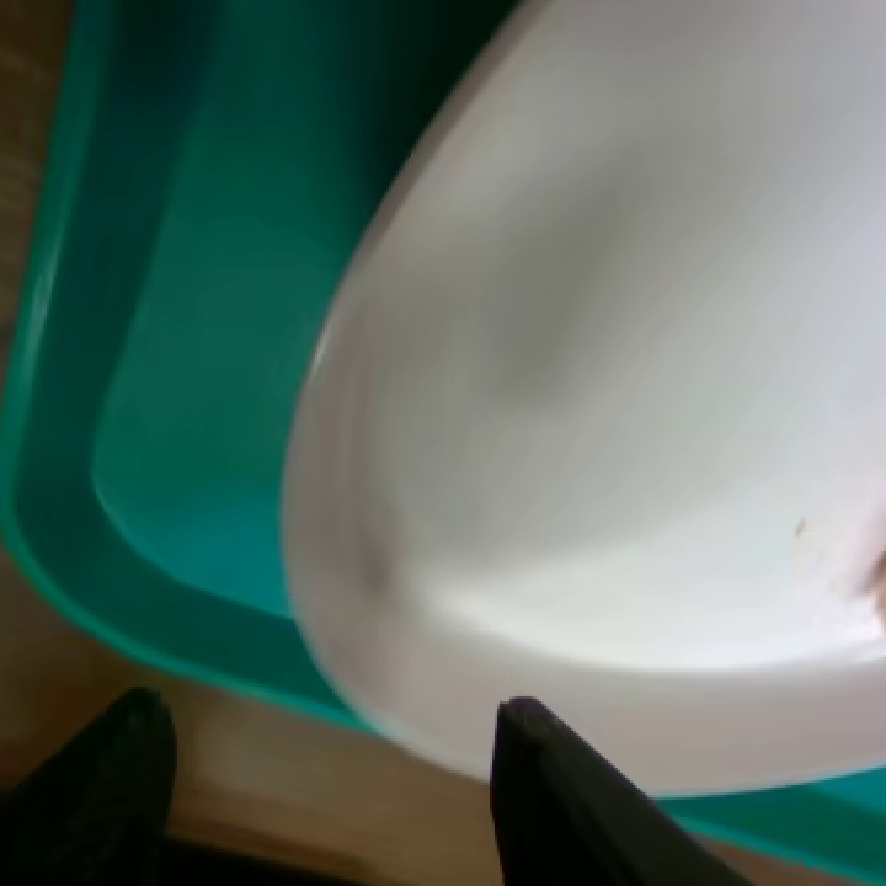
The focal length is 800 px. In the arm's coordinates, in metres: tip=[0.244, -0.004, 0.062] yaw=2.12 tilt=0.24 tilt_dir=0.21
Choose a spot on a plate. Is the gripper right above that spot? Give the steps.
Plate: pixel (729, 291)
Going straight down, the gripper lands at: (357, 431)
Offset right in the picture ≈ 0.056 m
Offset up in the picture ≈ 0.028 m
Picture right, in the arm's axes = (cos(yaw), sin(yaw)) = (cos(2.12), sin(2.12)) = (-0.522, 0.853)
Picture up, in the arm's axes = (-sin(yaw), cos(yaw)) = (-0.853, -0.522)
Move = offset right × picture right + offset up × picture up = 0.056 × (-0.522, 0.853) + 0.028 × (-0.853, -0.522) = (-0.053, 0.033) m
Goal = tip + move = (0.244, -0.004) + (-0.053, 0.033) = (0.191, 0.029) m
Length of the move = √((-0.053)² + 0.033²) = 0.062 m
Lined up (within 0.02 m)? 0.062 ≥ 0.02, so no
